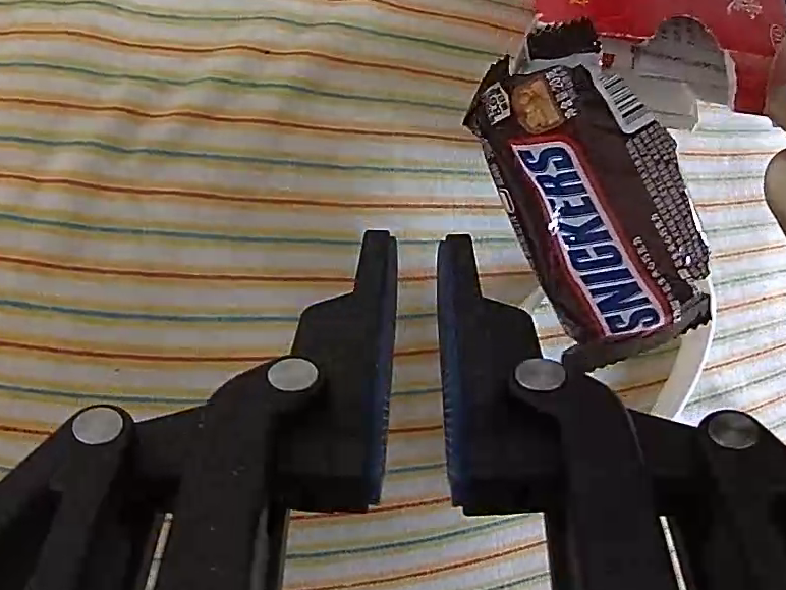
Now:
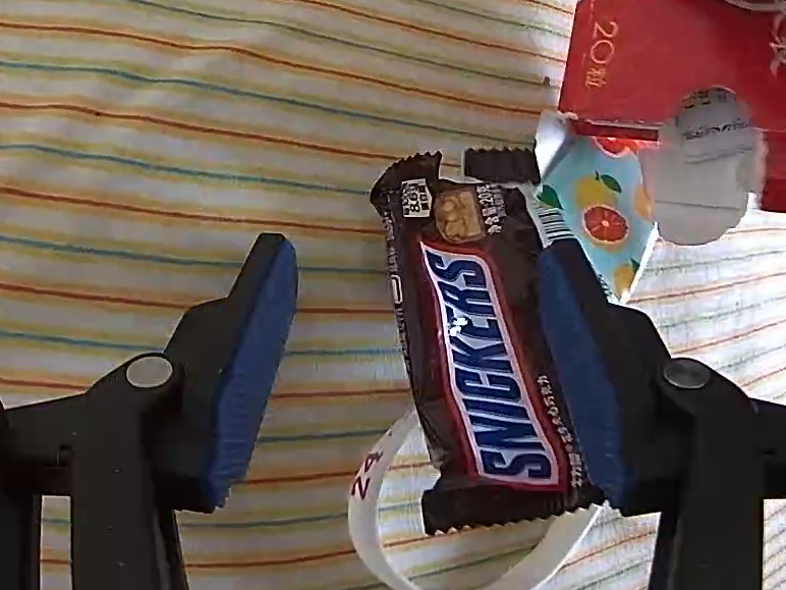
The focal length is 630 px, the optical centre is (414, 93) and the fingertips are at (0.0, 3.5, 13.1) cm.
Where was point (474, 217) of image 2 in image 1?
[550, 104]
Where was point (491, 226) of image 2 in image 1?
[566, 111]
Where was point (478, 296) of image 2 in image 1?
[569, 177]
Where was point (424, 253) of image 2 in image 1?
[517, 153]
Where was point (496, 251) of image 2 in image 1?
[576, 132]
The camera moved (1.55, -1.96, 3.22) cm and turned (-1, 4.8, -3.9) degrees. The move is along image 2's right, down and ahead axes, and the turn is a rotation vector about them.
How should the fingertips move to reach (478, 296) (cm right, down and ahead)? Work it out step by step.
In image 1: (569, 177)
Lens distortion: small
With the camera's turn undone = (569, 177) rotated by (1, -4.8, 3.9) degrees = (508, 173)
Shift in y = 173 - 296 = -123 px
Pixels from centre = 173 - 93 = 80 px
Depth = (focal length * move down - pixels from centre * move ahead) / shift = (630 * (-1.96) - 80 * 3.22) / (-123) = (-1234.8 - 257.6) / (-123) = -1492.4 / (-123) = 12.1 cm
Right of the camera = (x - centre x) * depth / focal length = (478 - 414) * 12.1 / 630 = 1.2 cm
Down from the camera = (y - centre y) * depth / focal length = (296 - 93) * 12.1 / 630 = 3.9 cm
Offset = (right, down, depth) - fingertips = (1.2, 3.9, 12.1) - (0.0, 3.5, 13.1) = (1.2, 0.4, -1.0) cm
Between the fingers? yes
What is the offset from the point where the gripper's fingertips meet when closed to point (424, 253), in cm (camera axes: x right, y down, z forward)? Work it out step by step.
In image 1: (517, 153)
Lens distortion: small
With the camera's turn undone = (517, 153) rotated by (1, -4.8, 3.9) degrees = (459, 146)
Shift in y = 146 - 253 = -107 px
Pixels from centre = 146 - 93 = 53 px
Depth = (focal length * move down - pixels from centre * move ahead) / shift = (630 * (-1.96) - 53 * 3.22) / (-107) = (-1234.8 - 170.66) / (-107) = -1405.46 / (-107) = 13.1 cm
Right of the camera = (x - centre x) * depth / focal length = (424 - 414) * 13.1 / 630 = 0.2 cm
Down from the camera = (y - centre y) * depth / focal length = (253 - 93) * 13.1 / 630 = 3.3 cm
Offset = (right, down, depth) - fingertips = (0.2, 3.3, 13.1) - (0.0, 3.5, 13.1) = (0.2, -0.2, 0.0) cm
Between the fingers? yes
